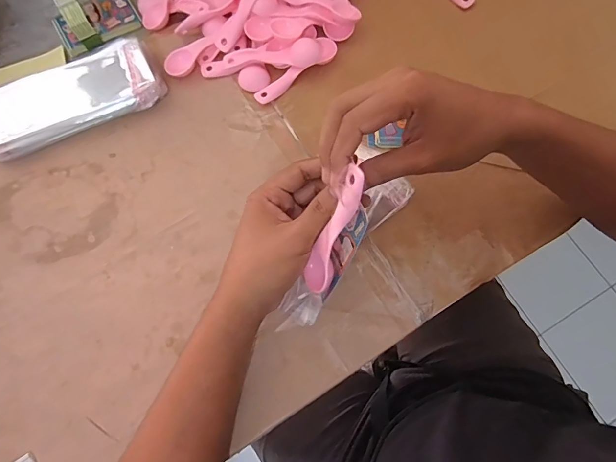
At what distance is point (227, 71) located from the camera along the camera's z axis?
45.7 cm

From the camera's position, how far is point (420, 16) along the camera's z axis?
0.47m

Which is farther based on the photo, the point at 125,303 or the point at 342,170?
the point at 125,303

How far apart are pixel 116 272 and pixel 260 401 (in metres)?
0.19

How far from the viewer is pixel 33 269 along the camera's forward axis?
1.326ft

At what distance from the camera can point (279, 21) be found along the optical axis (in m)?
0.44

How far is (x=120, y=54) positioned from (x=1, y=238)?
22.9 centimetres

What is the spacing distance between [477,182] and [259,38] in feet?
0.97

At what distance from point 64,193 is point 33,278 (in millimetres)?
92

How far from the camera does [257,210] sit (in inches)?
12.41

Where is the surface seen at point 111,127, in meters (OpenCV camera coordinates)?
(-0.219, -0.116, 0.449)

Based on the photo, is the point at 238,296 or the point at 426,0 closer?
the point at 238,296

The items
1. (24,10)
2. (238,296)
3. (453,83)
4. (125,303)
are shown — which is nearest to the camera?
(453,83)

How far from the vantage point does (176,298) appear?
0.38m

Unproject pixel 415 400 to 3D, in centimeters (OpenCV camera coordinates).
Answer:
(13.9, 21.8, 48.7)

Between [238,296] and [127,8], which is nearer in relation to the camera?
[238,296]

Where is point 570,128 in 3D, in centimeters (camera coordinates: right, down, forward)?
(20.4, -8.0, 28.7)

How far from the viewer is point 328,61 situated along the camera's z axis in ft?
1.49

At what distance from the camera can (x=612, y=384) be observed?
107.5 centimetres

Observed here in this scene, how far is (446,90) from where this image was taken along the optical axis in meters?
0.25

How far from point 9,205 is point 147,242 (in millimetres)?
155

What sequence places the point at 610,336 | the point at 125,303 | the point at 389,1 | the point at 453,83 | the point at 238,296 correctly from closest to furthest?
the point at 453,83, the point at 238,296, the point at 125,303, the point at 389,1, the point at 610,336

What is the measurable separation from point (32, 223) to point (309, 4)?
0.38m
